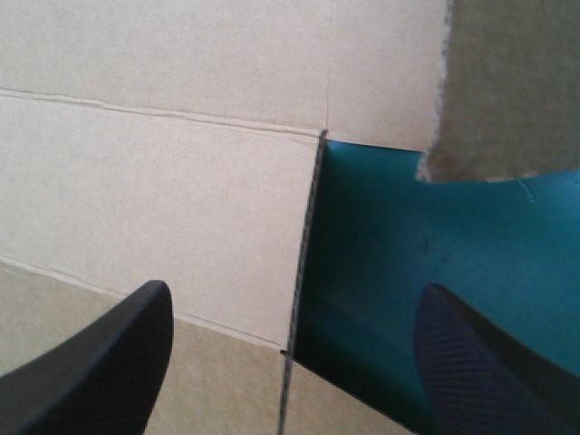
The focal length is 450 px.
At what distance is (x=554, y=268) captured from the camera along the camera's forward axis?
0.584 feet

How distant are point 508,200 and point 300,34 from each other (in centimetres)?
11.5

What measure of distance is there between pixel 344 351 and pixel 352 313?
21 millimetres

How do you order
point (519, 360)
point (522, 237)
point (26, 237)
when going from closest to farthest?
point (519, 360) < point (522, 237) < point (26, 237)

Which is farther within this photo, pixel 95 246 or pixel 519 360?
pixel 95 246

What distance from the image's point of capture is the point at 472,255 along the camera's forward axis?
19.0 cm

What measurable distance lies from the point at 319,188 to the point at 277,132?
3.4cm

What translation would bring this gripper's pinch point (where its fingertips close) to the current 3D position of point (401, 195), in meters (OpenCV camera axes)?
(0.048, -0.033, 0.077)

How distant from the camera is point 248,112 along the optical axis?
0.736ft

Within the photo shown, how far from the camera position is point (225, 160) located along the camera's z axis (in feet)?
0.771

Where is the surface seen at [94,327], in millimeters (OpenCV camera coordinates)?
(-40, 27, 92)

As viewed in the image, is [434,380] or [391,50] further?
[391,50]

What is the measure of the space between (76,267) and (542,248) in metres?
0.269

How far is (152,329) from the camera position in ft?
0.349

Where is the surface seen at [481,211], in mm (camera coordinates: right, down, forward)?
(80, 6, 186)

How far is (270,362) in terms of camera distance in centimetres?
24.2

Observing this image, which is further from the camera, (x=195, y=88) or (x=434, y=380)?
(x=195, y=88)

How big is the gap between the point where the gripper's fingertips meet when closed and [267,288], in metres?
0.115

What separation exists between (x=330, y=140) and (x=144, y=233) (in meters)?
0.130

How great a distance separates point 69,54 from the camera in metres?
0.270

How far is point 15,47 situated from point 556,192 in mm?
315

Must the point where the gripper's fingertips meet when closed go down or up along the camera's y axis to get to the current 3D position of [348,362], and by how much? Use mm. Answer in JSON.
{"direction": "down", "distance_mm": 50}

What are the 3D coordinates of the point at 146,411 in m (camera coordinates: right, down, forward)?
(-0.033, 0.050, 0.105)

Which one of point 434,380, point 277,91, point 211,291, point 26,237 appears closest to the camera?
point 434,380

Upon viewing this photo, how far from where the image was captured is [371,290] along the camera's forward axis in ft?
0.696

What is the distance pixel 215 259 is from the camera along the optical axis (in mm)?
248

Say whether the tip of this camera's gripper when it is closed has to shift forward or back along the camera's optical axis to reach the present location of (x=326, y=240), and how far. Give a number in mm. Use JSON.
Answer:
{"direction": "forward", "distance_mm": 96}
